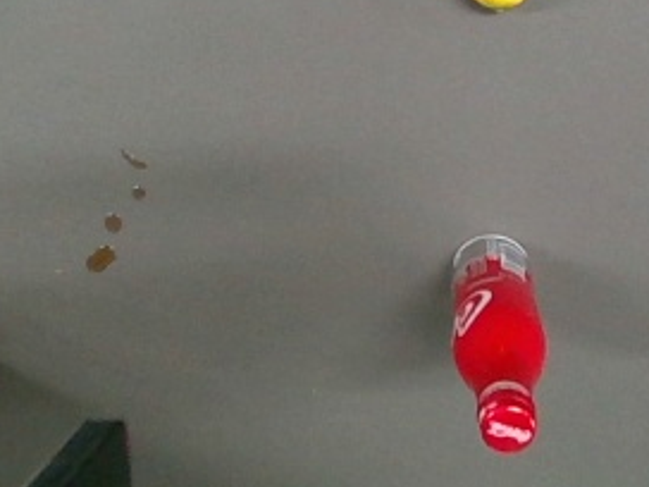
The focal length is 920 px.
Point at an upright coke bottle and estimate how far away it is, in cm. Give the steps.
Location: (497, 352)
Endpoints: (452, 343), (547, 343)
Span in pixels = 547 - 452 = 95 px
Real span ~ 5.2 cm
Distance from the camera = focal length * real span / span in pixels = 920 * 5.2 / 95 = 50.4 cm
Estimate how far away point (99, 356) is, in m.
0.628
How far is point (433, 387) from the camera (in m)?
0.637
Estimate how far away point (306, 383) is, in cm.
63.5
